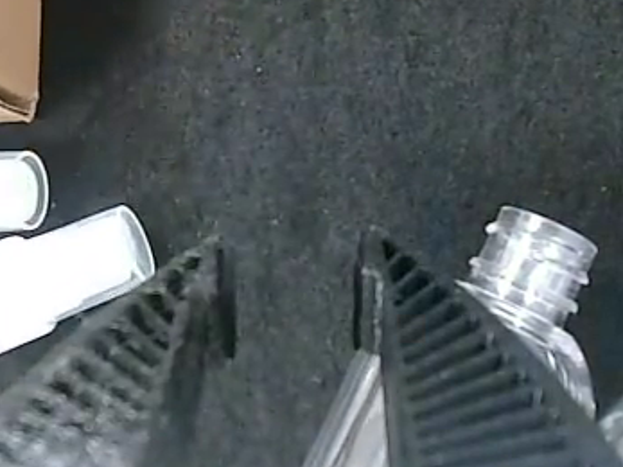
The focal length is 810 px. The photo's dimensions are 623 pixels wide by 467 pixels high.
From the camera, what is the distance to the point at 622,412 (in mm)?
136

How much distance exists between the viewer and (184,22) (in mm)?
189

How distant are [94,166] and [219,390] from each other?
0.060 meters

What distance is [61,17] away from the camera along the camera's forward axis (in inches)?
7.70

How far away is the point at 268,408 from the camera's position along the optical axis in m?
0.176

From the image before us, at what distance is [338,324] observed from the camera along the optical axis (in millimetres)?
175

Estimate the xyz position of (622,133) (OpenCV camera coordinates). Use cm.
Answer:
(6.4, -2.0, 16.7)

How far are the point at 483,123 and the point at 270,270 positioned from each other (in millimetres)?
56

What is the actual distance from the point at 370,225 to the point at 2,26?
91mm

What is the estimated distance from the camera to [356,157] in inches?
6.99

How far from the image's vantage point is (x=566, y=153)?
0.169 m

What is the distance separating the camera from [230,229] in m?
0.182

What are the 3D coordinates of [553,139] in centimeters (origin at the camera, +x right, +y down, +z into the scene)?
(5.1, -2.0, 17.0)

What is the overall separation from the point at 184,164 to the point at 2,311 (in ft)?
0.163

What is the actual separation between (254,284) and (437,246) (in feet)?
0.133

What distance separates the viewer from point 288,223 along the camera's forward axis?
17.9 centimetres

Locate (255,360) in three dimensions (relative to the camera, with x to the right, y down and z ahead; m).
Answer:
(-0.012, 0.027, 0.178)
